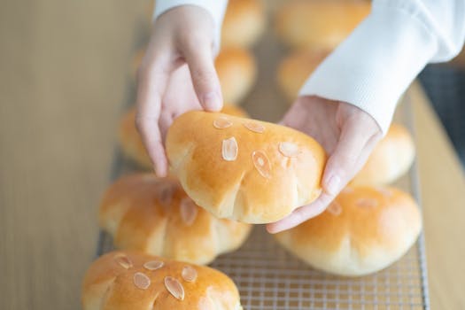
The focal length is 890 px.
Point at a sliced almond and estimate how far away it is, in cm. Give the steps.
Pixel: (188, 211)
Edge pixels: (186, 197), (189, 225)
Span in the image = √((189 − 186)² + (225 − 197)²) = 28 px
Physical span ≈ 2.3 cm
Distance = focal length × physical span / span in the image = 890 × 2.3 / 28 = 73.1 cm
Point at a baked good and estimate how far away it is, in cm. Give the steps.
Pixel: (244, 166)
Edge pixels: (166, 144), (320, 185)
Span in the image = √((320 − 166)² + (185 − 144)²) = 159 px
Physical span ≈ 11.5 cm
Distance = focal length × physical span / span in the image = 890 × 11.5 / 159 = 64.4 cm
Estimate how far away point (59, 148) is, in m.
0.889
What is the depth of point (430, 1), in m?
0.713
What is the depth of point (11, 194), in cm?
84.1
